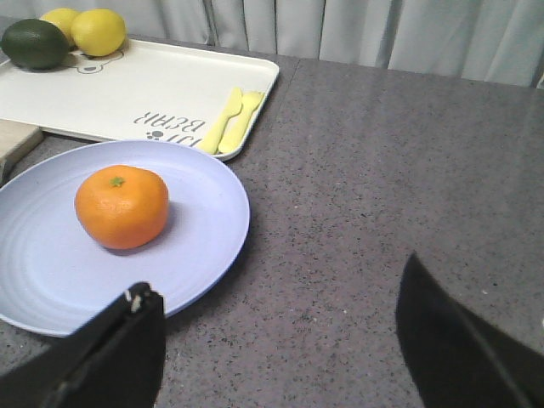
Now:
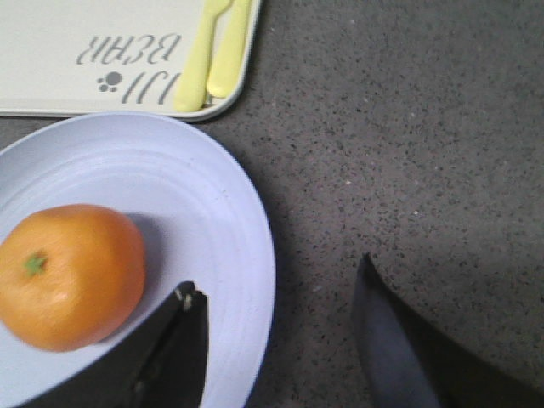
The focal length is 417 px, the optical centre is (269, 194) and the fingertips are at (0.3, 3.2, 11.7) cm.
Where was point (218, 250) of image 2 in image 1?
[211, 223]
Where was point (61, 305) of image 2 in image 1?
[126, 204]
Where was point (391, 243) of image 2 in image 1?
[316, 238]
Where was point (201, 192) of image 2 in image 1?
[205, 194]
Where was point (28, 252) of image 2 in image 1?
[113, 176]
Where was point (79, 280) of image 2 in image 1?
[140, 194]
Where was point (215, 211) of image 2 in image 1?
[213, 204]
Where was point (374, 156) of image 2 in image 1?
[313, 198]
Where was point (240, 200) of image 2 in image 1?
[232, 198]
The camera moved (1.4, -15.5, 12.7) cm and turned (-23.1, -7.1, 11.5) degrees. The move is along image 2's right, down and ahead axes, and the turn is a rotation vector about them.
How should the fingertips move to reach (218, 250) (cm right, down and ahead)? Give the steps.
Match in image 1: (211, 223)
Lens distortion: small
Without the rotation = (211, 223) rotated by (23.1, 7.1, -11.5) degrees = (251, 57)
Parallax in y = 57 - 250 = -193 px
Pixels from centre = 57 - 194 = -137 px
Depth = (focal length * move down - pixels from centre * move ahead) / parallax = (417 * (-15.5) - (-137) * 12.7) / (-193) = (-6463.5 - (-1739.9)) / (-193) = -4723.6 / (-193) = 24.5 cm
Right of the camera = (x - centre x) * depth / focal length = (218 - 269) * 24.5 / 417 = -3.0 cm
Down from the camera = (y - centre y) * depth / focal length = (250 - 194) * 24.5 / 417 = 3.3 cm
Offset = (right, down, depth) - fingertips = (-3.0, 3.3, 24.5) - (0.3, 3.2, 11.7) = (-3.3, 0.1, 12.8) cm
Between the fingers? no
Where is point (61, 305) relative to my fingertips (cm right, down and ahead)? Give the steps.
Match in image 1: (126, 204)
Lens distortion: small
Without the rotation = (126, 204) rotated by (23.1, 7.1, -11.5) degrees = (163, 57)
Parallax in y = 57 - 305 = -248 px
Pixels from centre = 57 - 194 = -137 px
Depth = (focal length * move down - pixels from centre * move ahead) / parallax = (417 * (-15.5) - (-137) * 12.7) / (-248) = (-6463.5 - (-1739.9)) / (-248) = -4723.6 / (-248) = 19.0 cm
Right of the camera: about -9.3 cm
Down from the camera: about 5.0 cm
Offset = (right, down, depth) - fingertips = (-9.3, 5.0, 19.0) - (0.3, 3.2, 11.7) = (-9.6, 1.8, 7.3) cm
Between the fingers? no
